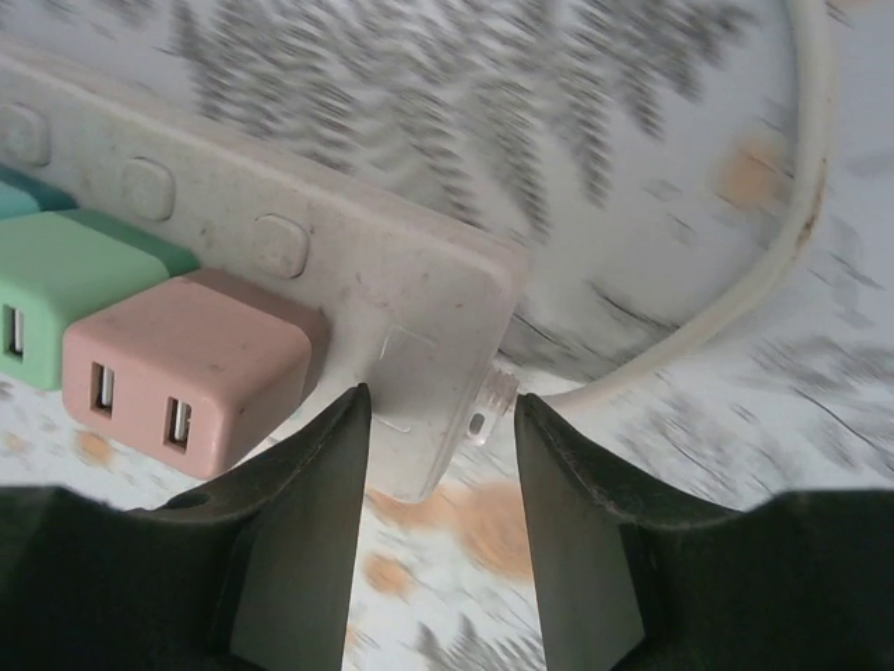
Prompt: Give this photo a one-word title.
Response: Chargers

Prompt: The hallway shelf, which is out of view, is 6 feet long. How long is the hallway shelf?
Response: 6 feet

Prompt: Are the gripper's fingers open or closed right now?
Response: Partly open

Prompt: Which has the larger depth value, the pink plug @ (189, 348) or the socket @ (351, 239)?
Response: the socket

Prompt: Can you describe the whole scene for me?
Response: A white power strip with a white cable lies on a pale surface printed with grey fern-like leaves and orange spots. Pink, green and blue blocks sit along the strip, and the pink and green ones have USB ports. Two dark gripper fingers reach in from the bottom, near the end of the strip where the cable joins.

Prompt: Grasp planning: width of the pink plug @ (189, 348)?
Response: roughly 1.8 inches

